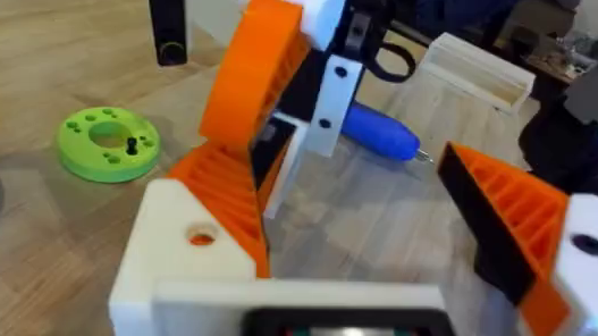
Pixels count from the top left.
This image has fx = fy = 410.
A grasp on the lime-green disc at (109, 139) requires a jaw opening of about 9 cm.
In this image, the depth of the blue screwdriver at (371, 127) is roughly 49 cm.
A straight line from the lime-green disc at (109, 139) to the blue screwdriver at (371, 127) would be 29 cm long.
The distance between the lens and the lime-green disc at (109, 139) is 39 cm.
